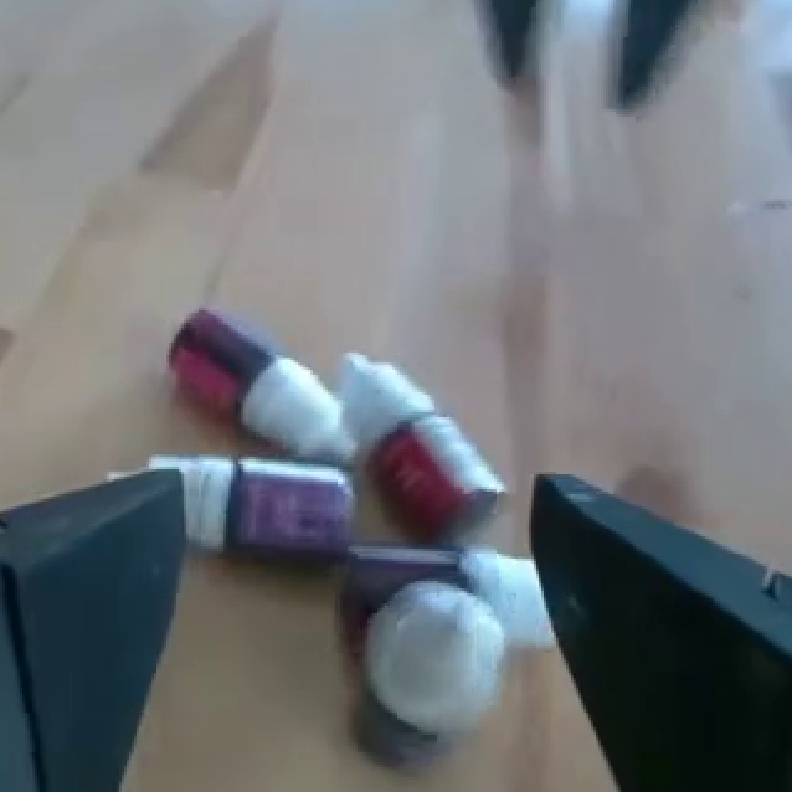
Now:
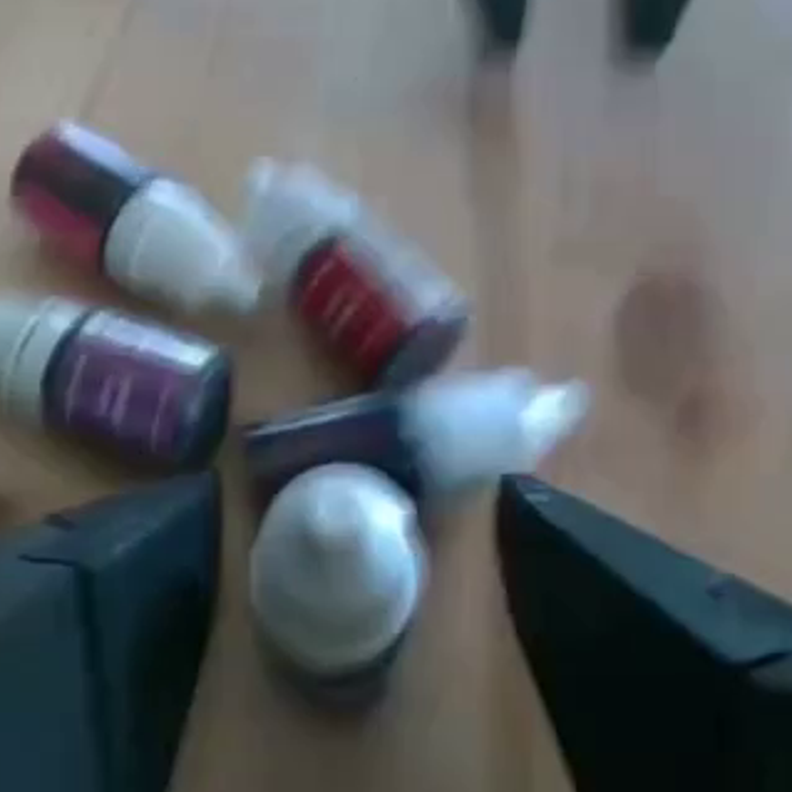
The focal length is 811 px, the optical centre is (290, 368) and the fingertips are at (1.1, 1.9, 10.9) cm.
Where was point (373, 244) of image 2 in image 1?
[438, 427]
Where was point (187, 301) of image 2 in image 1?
[301, 451]
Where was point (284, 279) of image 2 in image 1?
[369, 446]
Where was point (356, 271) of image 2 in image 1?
[424, 447]
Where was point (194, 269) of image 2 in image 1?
[310, 427]
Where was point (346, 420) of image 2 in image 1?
[421, 560]
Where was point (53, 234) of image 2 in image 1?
[200, 386]
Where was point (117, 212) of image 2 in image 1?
[256, 377]
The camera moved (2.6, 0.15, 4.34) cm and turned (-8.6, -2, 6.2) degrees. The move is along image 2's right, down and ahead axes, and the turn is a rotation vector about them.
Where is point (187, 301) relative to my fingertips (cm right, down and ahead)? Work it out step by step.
Same point in image 1: (301, 451)
Lens distortion: small
Corrected for the turn = (301, 451) rotated by (8.6, 2, -6.2) degrees = (332, 326)
Shift in x = 332 - 187 = 145 px
Pixels from centre = 332 - 290 = 42 px
Depth = (focal length * move right - pixels from centre * move ahead) / shift = (811 * 2.6 - 42 * 4.34) / 145 = (2108.6 - 182.28) / 145 = 1926.32 / 145 = 13.3 cm
Right of the camera = (x - centre x) * depth / focal length = (187 - 290) * 13.3 / 811 = -1.7 cm
Down from the camera = (y - centre y) * depth / focal length = (301 - 368) * 13.3 / 811 = -1.1 cm
From the fingertips = (right, down, depth) - fingertips = (-1.7, -1.1, 13.3) - (1.1, 1.9, 10.9) = (-2.8, -3.0, 2.4) cm
Between the fingers? no
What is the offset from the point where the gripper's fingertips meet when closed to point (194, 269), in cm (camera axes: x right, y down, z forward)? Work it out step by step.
Same point in image 1: (310, 427)
Lens distortion: small
Corrected for the turn = (310, 427) rotated by (8.6, 2, -6.2) degrees = (338, 301)
Shift in x = 338 - 194 = 144 px
Pixels from centre = 338 - 290 = 48 px
Depth = (focal length * move right - pixels from centre * move ahead) / shift = (811 * 2.6 - 48 * 4.34) / 144 = (2108.6 - 208.32) / 144 = 1900.28 / 144 = 13.2 cm
Right of the camera = (x - centre x) * depth / focal length = (194 - 290) * 13.2 / 811 = -1.6 cm
Down from the camera = (y - centre y) * depth / focal length = (269 - 368) * 13.2 / 811 = -1.6 cm
From the fingertips = (right, down, depth) - fingertips = (-1.6, -1.6, 13.2) - (1.1, 1.9, 10.9) = (-2.7, -3.5, 2.3) cm
Between the fingers? no
